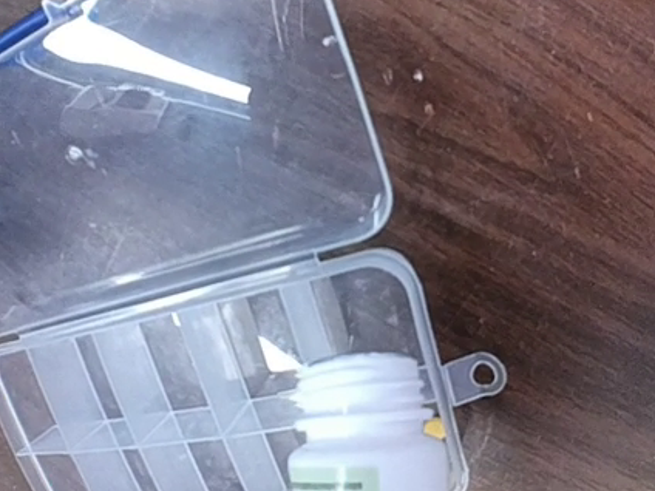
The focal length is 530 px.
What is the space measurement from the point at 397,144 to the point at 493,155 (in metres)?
0.021

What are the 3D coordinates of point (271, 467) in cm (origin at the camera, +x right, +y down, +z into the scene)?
(-1.6, 6.0, 13.3)

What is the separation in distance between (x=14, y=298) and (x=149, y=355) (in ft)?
0.172

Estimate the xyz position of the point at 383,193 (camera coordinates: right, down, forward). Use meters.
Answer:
(0.013, -0.012, 0.117)

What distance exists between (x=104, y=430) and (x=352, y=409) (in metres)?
0.097

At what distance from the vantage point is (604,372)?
11.3 cm

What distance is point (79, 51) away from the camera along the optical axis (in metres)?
0.126

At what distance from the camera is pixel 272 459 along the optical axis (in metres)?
0.132

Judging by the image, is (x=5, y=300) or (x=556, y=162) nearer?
(x=556, y=162)

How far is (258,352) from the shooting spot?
0.419 ft

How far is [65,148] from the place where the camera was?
131 millimetres

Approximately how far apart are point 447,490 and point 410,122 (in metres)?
0.076

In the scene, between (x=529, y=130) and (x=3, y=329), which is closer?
(x=529, y=130)

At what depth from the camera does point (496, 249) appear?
0.114 m

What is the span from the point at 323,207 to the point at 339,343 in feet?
0.106

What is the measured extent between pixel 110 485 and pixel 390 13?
159 millimetres

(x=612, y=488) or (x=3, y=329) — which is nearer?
(x=612, y=488)

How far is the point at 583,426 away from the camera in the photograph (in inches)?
4.59

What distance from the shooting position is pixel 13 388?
0.491 ft

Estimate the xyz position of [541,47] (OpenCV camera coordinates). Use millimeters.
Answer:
(47, -44, 104)

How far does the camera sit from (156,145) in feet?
0.411
